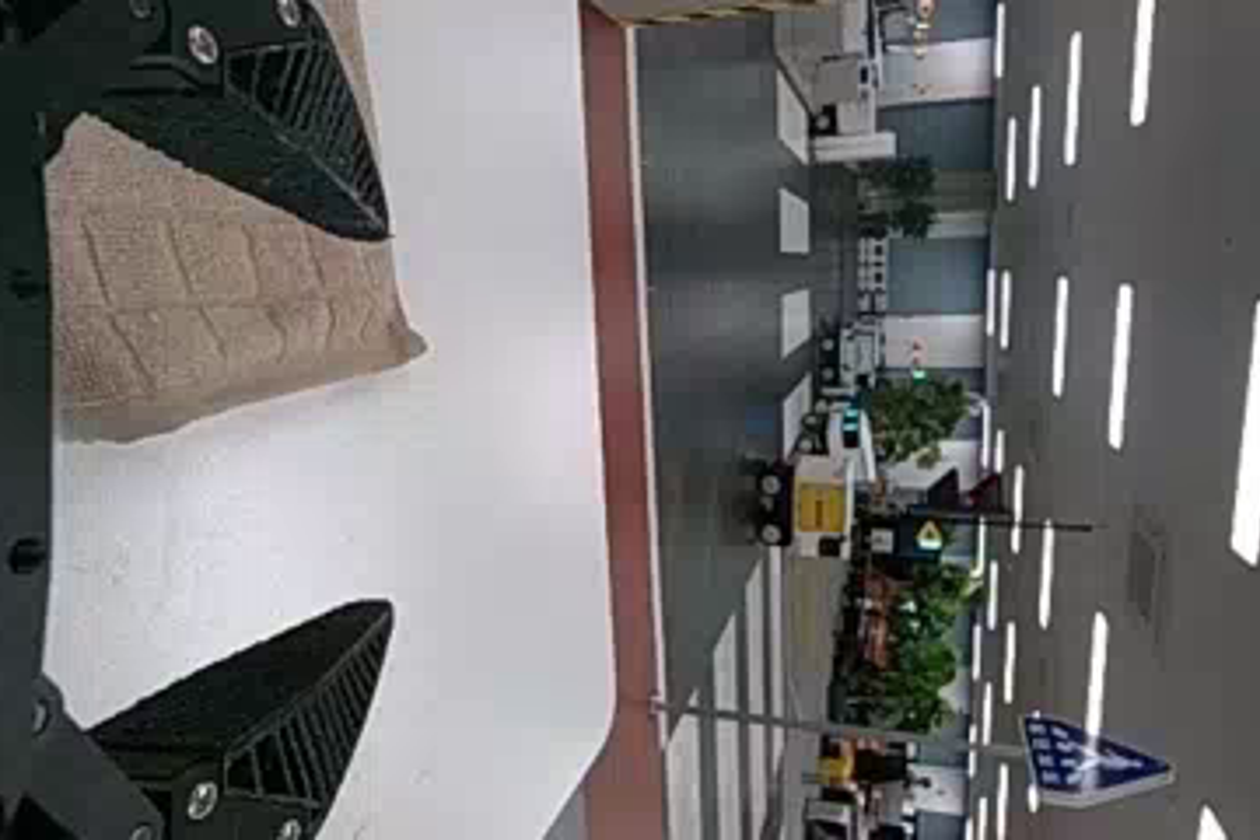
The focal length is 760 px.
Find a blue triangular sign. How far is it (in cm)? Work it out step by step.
Pixel: (1090, 771)
Edges: (1030, 763), (1170, 763)
Span in the image = 1170 - 1030 = 140 px
Actual span ~ 53.7 cm
Depth = focal length * actual span / span in the image = 760 * 53.7 / 140 = 291.5 cm
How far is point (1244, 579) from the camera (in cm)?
374.0
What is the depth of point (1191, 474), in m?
4.448
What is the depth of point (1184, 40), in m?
4.642
